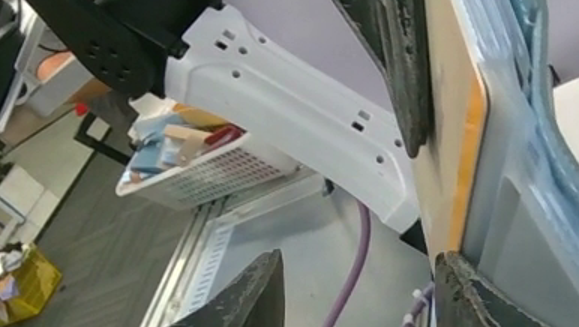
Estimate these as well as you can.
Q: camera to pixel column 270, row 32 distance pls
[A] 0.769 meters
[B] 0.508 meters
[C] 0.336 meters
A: [A]
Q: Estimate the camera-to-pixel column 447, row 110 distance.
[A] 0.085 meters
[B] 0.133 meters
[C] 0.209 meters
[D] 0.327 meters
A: [B]
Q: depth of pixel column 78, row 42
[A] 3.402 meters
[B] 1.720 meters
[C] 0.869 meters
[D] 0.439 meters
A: [D]
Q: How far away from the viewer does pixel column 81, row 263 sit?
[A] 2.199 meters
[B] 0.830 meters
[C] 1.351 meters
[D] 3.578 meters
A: [D]
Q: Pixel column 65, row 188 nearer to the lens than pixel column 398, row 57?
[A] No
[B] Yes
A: [A]
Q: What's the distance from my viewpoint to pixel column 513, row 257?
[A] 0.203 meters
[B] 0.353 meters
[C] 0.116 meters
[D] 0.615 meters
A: [C]
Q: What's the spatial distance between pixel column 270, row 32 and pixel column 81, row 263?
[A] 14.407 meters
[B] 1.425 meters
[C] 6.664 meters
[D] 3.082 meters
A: [D]
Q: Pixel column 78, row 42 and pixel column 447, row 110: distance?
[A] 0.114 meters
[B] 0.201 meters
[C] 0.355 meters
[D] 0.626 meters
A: [C]
